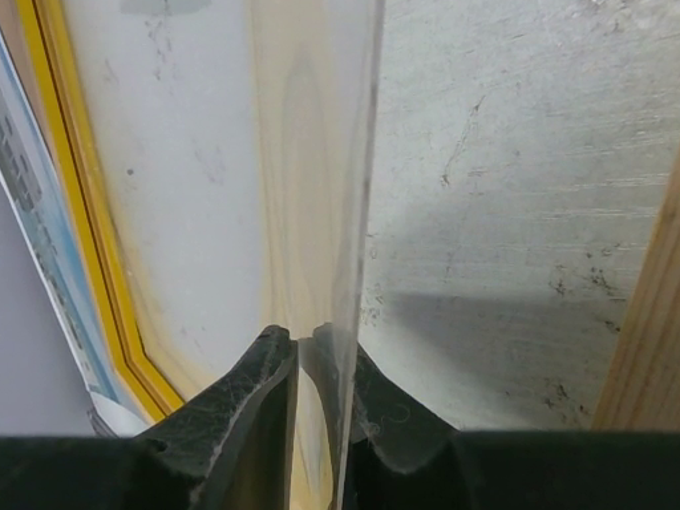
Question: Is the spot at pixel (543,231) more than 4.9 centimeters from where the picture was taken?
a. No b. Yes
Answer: b

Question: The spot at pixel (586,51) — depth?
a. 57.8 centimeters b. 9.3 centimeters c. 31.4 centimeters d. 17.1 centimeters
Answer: b

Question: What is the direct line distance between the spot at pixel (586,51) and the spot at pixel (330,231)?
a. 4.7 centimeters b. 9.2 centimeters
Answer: b

